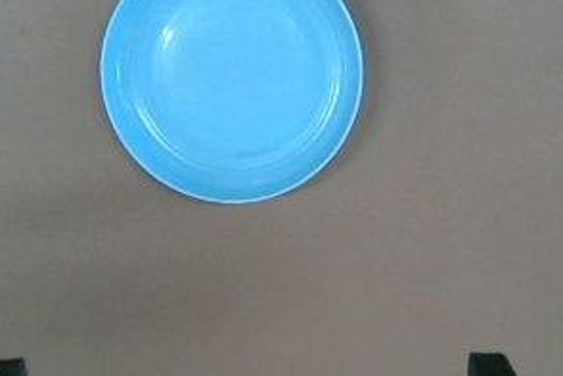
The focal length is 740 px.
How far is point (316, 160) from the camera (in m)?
0.562
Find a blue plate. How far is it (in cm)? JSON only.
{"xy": [230, 50], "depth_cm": 57.0}
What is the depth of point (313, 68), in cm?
56.8
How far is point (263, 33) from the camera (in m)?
0.568
